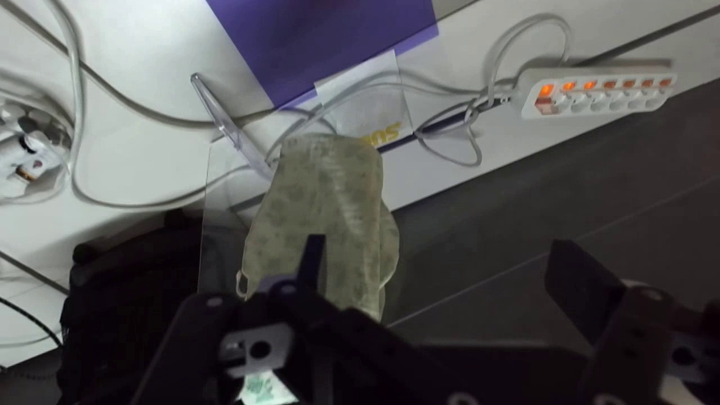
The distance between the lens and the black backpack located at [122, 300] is 65 cm.
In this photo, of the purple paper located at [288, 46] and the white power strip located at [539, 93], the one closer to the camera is the purple paper.
